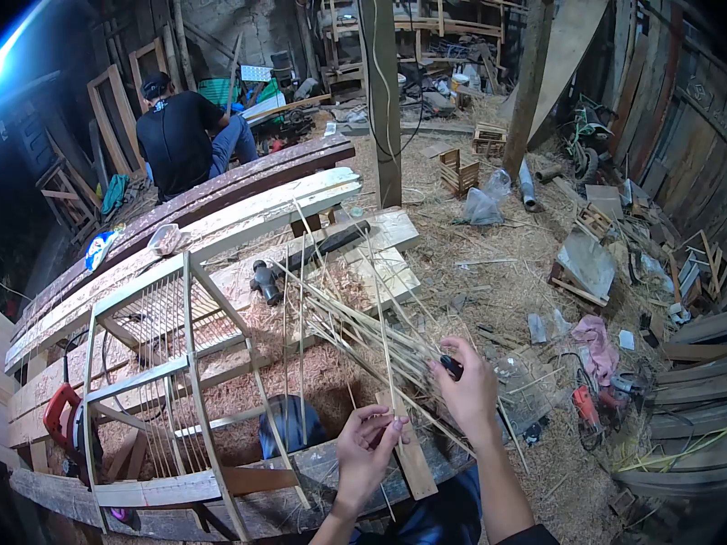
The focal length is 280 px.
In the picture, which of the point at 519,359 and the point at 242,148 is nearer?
the point at 519,359

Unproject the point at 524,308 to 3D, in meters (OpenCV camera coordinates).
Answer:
(0.694, 0.154, 1.058)

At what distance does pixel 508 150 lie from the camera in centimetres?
135.3

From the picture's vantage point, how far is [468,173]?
1474 millimetres

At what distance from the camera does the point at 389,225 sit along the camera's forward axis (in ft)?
2.092

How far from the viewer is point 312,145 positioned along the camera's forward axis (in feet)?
2.832

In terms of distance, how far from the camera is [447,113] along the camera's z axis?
7.330 feet

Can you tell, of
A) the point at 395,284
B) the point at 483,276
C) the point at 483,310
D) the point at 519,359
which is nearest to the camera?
the point at 519,359

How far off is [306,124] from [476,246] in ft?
5.235

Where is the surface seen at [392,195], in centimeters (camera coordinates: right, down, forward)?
(13.2, -35.6, 124.9)

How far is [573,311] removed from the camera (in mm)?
973

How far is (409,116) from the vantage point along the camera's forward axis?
2.095 m

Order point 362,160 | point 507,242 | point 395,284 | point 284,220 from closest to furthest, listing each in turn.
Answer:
point 395,284, point 284,220, point 507,242, point 362,160

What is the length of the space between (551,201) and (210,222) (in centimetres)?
188.0

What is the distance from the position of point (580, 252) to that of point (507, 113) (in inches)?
67.38

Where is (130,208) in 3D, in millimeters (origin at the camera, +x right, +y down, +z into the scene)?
(-2324, -652, 2001)

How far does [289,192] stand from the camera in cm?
72.4

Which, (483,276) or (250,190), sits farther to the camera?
(483,276)

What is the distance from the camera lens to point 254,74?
2213mm

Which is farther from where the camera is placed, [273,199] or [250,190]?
[250,190]

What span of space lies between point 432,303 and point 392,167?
0.603 metres

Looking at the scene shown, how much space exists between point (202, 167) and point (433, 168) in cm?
139.2

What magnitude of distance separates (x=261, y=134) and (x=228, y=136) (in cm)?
90.0
